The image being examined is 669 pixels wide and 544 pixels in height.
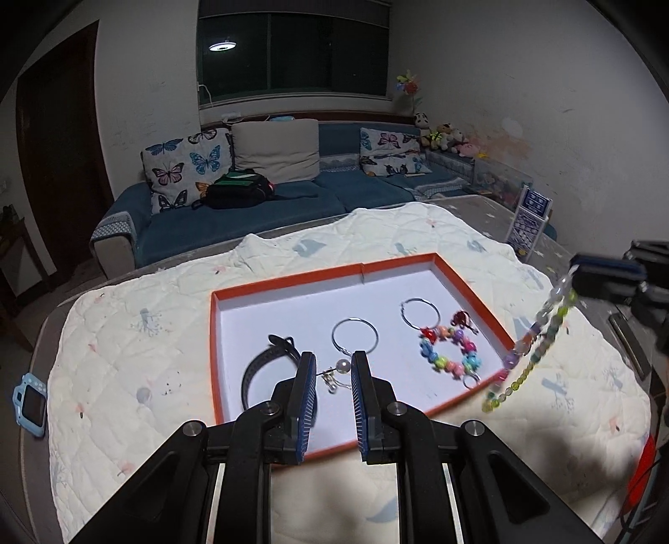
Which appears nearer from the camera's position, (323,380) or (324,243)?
(323,380)

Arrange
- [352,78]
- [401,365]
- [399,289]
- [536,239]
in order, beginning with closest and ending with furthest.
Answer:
[401,365]
[399,289]
[536,239]
[352,78]

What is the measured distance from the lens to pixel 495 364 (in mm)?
243

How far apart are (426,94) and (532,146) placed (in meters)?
1.200

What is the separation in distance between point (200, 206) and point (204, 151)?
380 mm

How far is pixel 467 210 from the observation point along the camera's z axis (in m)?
0.564

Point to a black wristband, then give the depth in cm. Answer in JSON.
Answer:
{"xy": [252, 369], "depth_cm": 21.9}

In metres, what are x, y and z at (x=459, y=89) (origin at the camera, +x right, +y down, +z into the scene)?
(1.096, -1.780, 1.545)

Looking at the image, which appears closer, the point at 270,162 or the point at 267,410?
the point at 267,410

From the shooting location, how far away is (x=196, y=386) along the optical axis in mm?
212

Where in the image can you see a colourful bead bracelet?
(450, 350)

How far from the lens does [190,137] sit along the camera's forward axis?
4.015ft

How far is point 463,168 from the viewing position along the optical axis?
5.567 feet

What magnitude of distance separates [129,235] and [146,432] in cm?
113.5

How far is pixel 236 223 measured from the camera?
45.53 inches

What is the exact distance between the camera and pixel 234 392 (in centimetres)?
21.1

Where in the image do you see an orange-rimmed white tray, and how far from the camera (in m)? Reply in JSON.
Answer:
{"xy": [390, 307], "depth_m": 0.301}

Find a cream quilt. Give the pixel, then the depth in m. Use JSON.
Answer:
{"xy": [126, 335], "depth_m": 0.246}

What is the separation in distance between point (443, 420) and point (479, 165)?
1988mm

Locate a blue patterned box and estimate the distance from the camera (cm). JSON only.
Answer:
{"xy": [527, 226], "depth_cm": 36.7}

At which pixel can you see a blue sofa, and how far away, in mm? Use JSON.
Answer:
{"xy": [251, 209], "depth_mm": 1265}

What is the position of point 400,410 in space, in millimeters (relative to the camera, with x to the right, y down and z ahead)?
(22, 40, 78)

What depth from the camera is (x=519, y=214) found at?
372 mm
